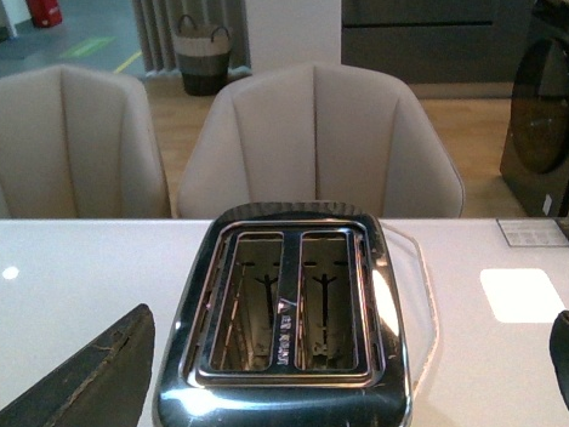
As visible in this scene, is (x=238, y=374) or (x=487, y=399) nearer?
(x=238, y=374)

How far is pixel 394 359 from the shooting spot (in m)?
0.290

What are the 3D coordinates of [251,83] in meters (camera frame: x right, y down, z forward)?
(-0.059, -0.240, 0.894)

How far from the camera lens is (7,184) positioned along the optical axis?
99.9 cm

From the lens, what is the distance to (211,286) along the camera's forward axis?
1.195 ft

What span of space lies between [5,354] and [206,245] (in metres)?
0.331

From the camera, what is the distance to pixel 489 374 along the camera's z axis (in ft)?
1.647

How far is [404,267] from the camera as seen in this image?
25.87 inches

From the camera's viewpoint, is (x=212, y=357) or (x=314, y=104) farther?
(x=314, y=104)

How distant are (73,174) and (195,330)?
2.594 ft

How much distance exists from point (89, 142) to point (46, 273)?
0.359 meters

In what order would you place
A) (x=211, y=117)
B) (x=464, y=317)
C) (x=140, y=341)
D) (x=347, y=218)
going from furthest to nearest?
(x=211, y=117)
(x=464, y=317)
(x=347, y=218)
(x=140, y=341)

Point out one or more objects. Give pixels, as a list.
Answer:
- woven basket (203,47)
- dark front-loading machine (567,90)

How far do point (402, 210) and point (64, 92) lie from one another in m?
0.696

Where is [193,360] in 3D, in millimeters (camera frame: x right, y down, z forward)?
(-56, 92, 302)

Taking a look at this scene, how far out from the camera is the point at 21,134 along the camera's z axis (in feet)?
3.206

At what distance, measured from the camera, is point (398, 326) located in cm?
31.4

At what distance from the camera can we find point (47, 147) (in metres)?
0.989
